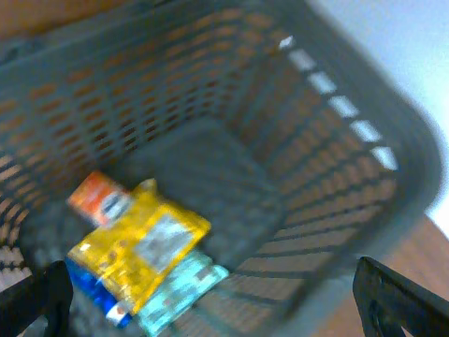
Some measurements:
If this image were projected onto a thin translucent screen, which side of the pale green packet at (196, 275) would the orange packet at (100, 200) seem to be on, left or right, to someone standing behind the screen?
Right
Should a gripper that must stay clear of the pale green packet at (196, 275) avoid moving right from the orange packet at (100, 200), as seen by the camera?
Yes
Would tapping the yellow packet at (130, 253) from the right move it closer to the middle of the image?
No
If a level laser beam moves downward across the image from its top, which of the yellow packet at (130, 253) or the orange packet at (100, 200) does it cross first?
The orange packet
